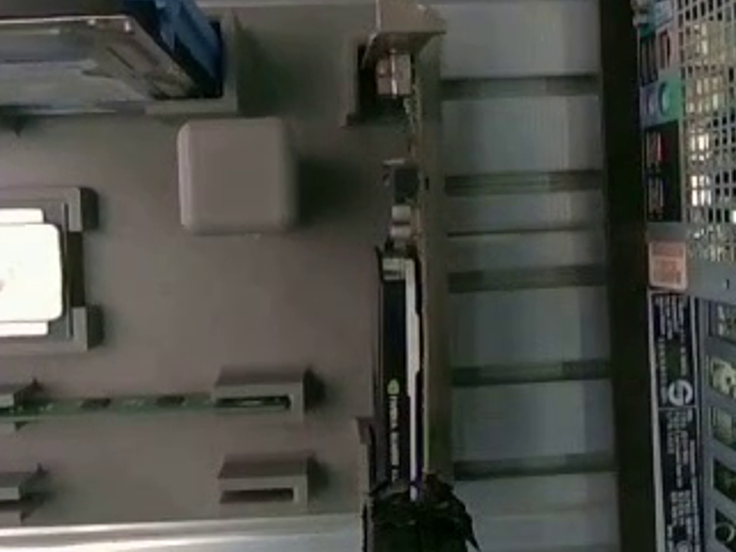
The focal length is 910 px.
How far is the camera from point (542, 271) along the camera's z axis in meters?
0.377

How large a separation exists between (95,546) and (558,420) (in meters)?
0.201

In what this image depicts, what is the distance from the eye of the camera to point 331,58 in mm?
364

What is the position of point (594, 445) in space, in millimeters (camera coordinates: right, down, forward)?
(96, 71, 381)

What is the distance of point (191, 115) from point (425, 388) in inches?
5.73

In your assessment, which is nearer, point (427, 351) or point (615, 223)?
point (427, 351)

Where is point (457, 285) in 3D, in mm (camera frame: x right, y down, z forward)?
(37, 4, 376)

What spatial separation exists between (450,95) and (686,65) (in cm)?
9.8

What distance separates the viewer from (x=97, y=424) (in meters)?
0.368

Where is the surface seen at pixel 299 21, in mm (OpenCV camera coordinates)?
(-28, -103, 364)

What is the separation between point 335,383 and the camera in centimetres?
37.2

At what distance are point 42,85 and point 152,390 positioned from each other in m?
0.135

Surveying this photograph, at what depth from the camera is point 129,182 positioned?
1.191 feet

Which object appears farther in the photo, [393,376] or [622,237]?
[622,237]

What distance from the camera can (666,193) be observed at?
1.104 ft

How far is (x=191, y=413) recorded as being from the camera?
0.343 m

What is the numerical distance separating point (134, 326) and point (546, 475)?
182 millimetres

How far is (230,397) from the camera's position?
348 millimetres

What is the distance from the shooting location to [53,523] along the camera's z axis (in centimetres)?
37.0

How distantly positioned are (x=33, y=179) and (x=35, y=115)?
0.086ft
